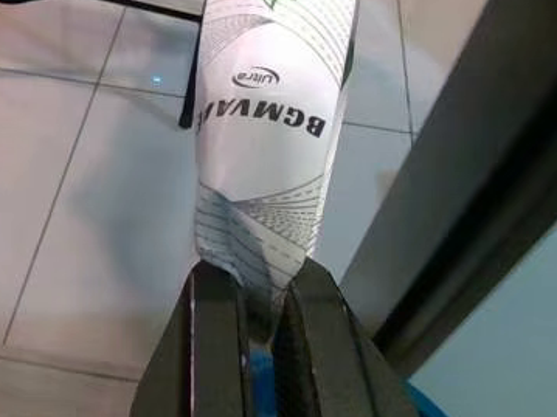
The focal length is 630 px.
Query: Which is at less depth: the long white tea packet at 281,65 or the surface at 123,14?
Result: The long white tea packet at 281,65 is nearer the lens.
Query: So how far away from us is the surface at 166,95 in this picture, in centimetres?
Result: Looks like 110.9 cm.
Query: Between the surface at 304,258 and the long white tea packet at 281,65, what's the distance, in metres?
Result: I get 0.029 m.
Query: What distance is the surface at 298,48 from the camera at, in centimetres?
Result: It's 9.5 cm away.
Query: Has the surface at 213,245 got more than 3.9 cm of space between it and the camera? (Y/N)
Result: Y.
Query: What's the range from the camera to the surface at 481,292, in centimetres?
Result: Approximately 50.2 cm.
